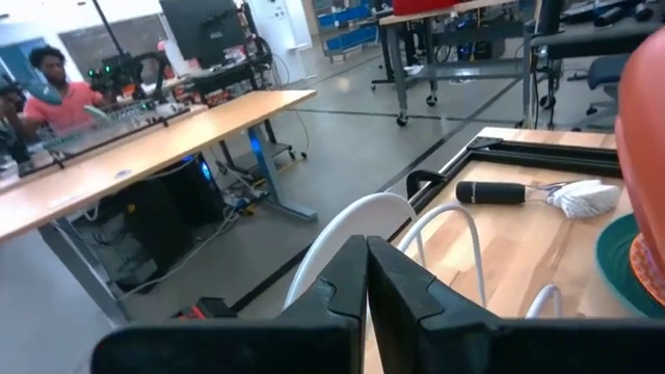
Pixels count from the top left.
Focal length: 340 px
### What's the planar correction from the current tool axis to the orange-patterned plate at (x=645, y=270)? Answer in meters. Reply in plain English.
The sideways and vertical offset from the gripper's axis to the orange-patterned plate at (x=645, y=270) is 0.326 m to the right and 0.150 m down.

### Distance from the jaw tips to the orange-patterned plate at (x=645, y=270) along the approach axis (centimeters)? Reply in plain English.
The approach-axis offset between the TCP and the orange-patterned plate at (x=645, y=270) is 21.5 cm.

